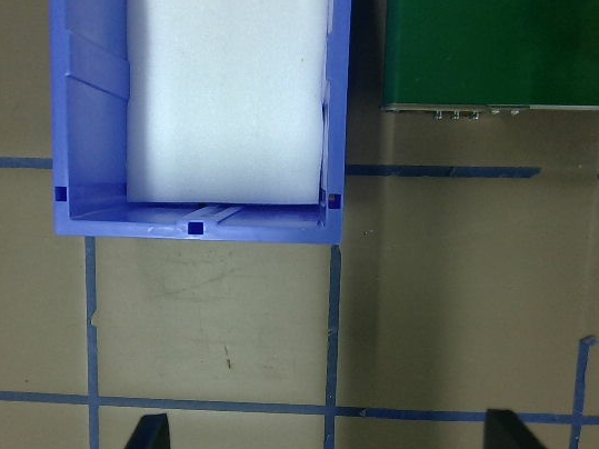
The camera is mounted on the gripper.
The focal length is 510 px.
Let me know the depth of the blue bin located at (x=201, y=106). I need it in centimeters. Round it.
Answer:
44 cm.
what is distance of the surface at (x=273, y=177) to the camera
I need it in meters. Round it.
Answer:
Roughly 0.45 m from the viewpoint.
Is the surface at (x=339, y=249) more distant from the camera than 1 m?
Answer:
no
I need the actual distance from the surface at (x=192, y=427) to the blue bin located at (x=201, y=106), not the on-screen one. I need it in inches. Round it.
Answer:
I'd say 12 in.
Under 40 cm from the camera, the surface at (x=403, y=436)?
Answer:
no
